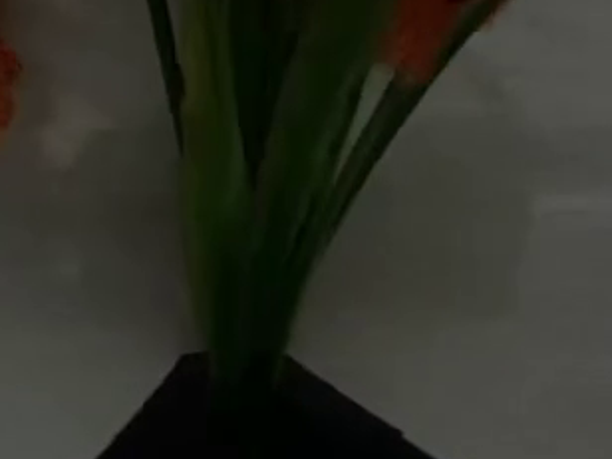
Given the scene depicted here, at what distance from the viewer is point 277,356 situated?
0.099 meters

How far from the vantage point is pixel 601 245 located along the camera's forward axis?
13.0cm

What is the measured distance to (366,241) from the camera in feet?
0.395

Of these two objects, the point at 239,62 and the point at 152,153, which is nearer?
the point at 239,62

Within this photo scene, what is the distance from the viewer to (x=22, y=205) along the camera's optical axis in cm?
10.6

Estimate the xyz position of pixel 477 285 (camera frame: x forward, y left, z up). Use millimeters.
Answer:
(128, -31, -11)

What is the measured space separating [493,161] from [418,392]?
0.155 ft

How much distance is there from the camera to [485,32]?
0.367ft

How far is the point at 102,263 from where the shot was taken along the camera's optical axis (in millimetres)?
112

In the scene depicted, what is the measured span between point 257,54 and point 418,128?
4.1 centimetres

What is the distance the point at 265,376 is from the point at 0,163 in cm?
5.7

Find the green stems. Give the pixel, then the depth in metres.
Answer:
(239,283), 0.088 metres

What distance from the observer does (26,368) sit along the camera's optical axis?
0.383ft

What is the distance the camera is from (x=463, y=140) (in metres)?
0.118

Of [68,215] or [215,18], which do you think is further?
[68,215]

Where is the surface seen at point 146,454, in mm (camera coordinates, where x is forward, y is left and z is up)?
(65, 17, -24)

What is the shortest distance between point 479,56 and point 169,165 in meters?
0.053

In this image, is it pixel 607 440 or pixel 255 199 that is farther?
pixel 607 440
